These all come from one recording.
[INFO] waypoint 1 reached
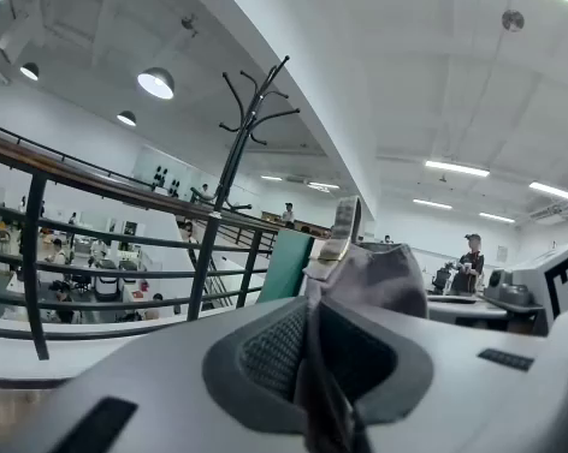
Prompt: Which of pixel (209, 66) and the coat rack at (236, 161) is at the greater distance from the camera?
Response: pixel (209, 66)

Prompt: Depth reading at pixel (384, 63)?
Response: 5.7 feet

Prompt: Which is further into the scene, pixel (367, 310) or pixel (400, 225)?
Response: pixel (400, 225)

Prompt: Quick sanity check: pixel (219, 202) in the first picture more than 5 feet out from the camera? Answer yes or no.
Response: no

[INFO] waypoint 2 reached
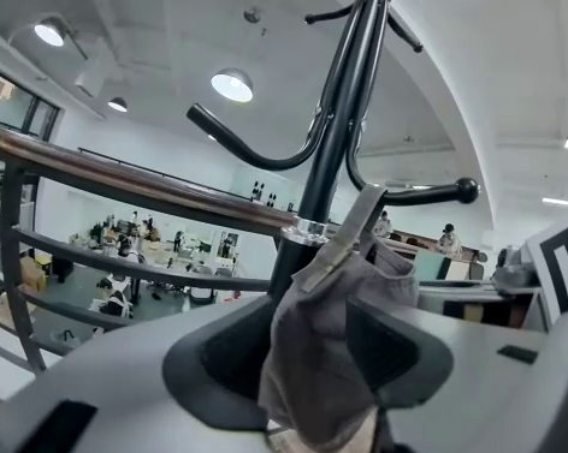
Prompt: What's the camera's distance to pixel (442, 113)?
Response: 3.2 feet

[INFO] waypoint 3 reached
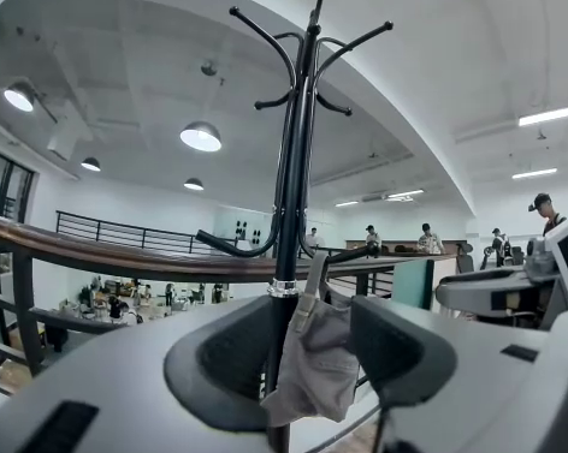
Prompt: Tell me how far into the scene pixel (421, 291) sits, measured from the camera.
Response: 3.6 feet

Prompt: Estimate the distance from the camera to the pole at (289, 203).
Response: 0.9 feet

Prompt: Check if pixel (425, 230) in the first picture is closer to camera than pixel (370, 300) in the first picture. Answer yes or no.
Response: no

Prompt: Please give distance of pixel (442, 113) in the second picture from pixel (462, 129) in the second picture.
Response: 1.0 feet

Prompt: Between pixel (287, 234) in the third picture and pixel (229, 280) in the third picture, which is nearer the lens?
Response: pixel (287, 234) in the third picture

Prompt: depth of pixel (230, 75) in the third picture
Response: 6.7 feet

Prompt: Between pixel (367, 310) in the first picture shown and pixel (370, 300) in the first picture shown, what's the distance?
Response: 0.1 feet

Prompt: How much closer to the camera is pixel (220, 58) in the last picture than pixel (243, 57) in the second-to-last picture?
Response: 1.4 feet

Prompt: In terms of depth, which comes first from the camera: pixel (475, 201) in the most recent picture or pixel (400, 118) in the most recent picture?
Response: pixel (400, 118) in the most recent picture

